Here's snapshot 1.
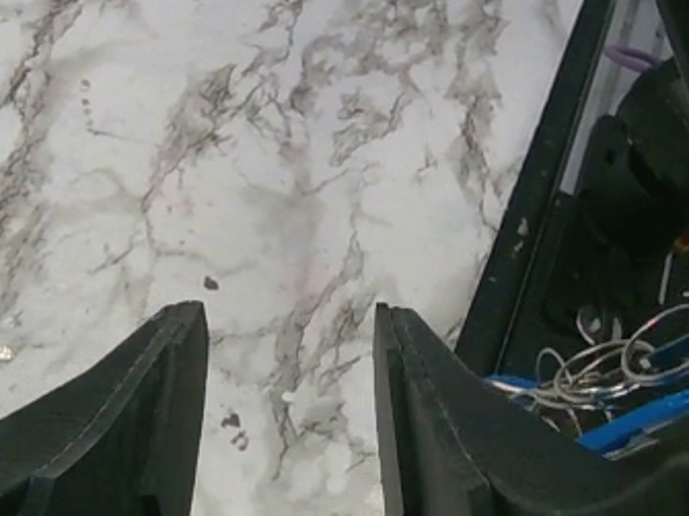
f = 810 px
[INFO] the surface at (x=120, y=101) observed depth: 0.496 m
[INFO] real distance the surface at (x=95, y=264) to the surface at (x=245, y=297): 0.084 m
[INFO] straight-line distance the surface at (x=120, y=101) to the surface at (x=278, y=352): 0.190 m
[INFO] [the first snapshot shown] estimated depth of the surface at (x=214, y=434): 0.406 m
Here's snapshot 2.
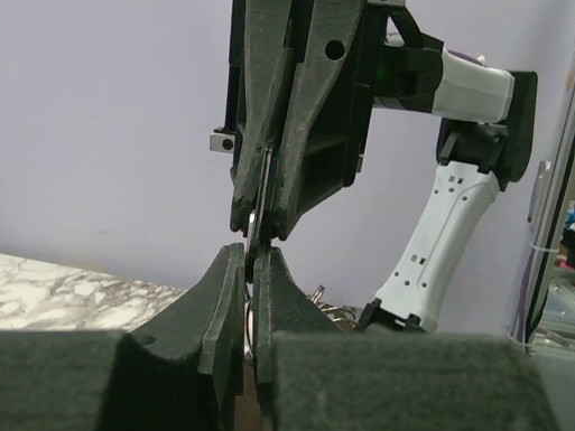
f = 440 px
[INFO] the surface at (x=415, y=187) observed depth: 0.760 m
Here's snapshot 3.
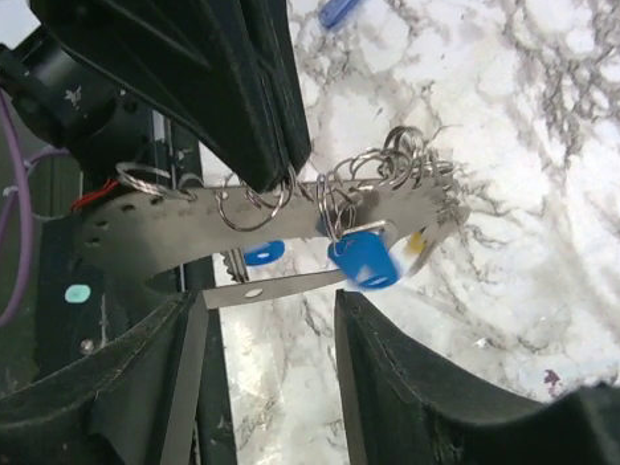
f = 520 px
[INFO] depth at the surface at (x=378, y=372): 0.086 m
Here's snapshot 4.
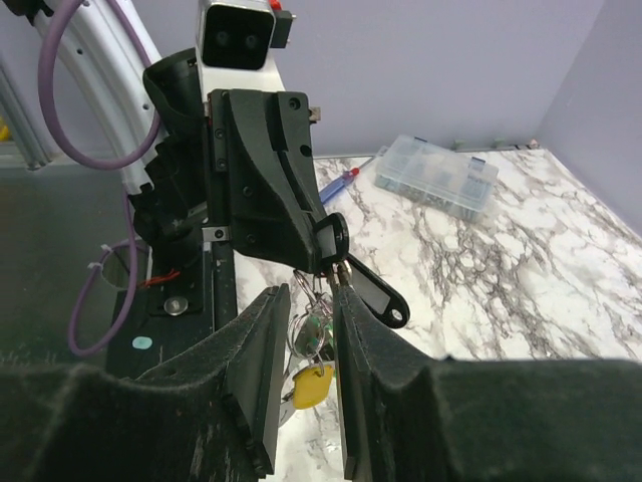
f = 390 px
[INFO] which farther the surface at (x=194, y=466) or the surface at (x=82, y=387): the surface at (x=194, y=466)
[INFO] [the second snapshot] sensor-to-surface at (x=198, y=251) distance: 0.840 m
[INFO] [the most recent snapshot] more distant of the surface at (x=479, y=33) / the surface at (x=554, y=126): the surface at (x=554, y=126)
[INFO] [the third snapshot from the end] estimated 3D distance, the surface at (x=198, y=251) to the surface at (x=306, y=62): 0.702 m
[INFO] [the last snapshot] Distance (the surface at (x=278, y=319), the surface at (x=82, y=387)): 0.096 m
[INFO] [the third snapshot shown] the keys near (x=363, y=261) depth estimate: 0.179 m
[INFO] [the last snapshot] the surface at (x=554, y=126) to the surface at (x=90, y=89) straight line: 0.899 m
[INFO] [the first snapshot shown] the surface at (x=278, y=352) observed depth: 0.439 m
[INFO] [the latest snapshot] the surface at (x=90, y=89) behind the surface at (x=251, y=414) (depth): 0.294 m
